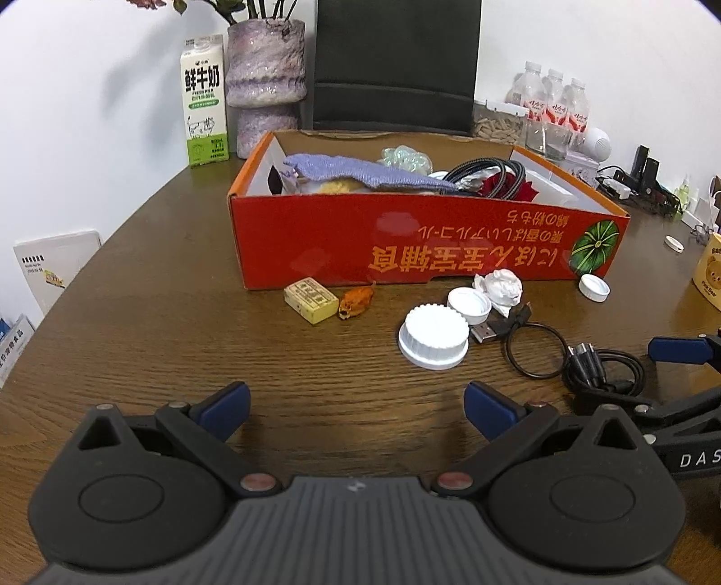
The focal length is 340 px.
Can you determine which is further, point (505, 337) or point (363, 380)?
point (505, 337)

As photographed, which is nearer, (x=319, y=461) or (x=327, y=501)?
(x=327, y=501)

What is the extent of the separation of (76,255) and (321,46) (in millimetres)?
823

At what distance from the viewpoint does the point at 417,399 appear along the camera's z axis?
168 millimetres

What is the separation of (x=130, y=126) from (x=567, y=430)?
0.82 m

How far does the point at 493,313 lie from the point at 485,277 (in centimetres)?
2.7

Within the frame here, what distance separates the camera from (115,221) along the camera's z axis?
0.66m

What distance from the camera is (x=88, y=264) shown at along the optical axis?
261 mm

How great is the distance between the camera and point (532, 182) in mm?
281

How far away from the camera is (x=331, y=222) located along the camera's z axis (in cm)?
20.3

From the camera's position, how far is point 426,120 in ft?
1.58

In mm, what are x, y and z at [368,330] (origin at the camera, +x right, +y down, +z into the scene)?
(7, 18, 207)

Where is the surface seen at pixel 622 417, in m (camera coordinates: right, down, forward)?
(0.077, 0.034, 0.071)

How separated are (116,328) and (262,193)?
0.491 feet

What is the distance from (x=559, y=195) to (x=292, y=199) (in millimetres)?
239

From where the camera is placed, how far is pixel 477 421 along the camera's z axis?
0.13 m

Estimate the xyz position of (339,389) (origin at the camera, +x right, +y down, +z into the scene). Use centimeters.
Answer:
(-0.9, 4.6, 17.2)

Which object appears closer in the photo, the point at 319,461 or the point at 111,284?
the point at 319,461

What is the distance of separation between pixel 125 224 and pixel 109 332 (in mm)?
205

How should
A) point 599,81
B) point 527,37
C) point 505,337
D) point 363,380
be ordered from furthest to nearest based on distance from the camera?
1. point 599,81
2. point 527,37
3. point 505,337
4. point 363,380

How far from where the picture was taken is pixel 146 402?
0.504ft

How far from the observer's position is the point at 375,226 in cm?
20.8

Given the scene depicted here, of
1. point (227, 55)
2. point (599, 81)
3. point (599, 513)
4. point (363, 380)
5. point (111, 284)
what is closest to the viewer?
point (599, 513)
